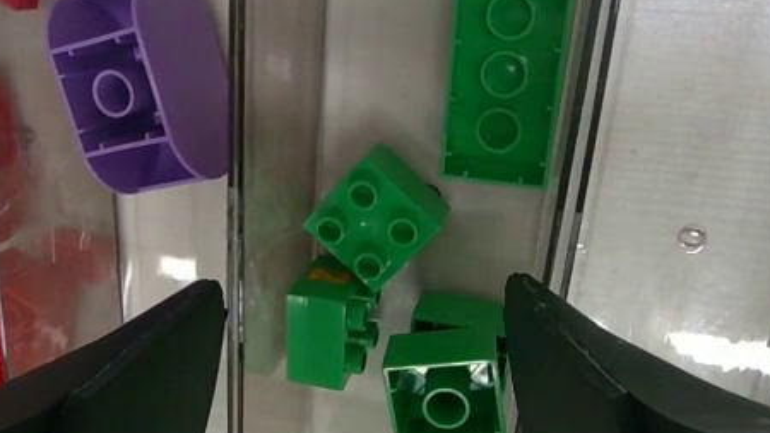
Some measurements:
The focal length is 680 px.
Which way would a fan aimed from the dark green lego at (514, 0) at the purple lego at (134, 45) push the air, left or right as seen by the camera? Left.
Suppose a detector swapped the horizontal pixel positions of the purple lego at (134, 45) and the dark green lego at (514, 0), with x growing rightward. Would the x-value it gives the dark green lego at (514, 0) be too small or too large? Too small.
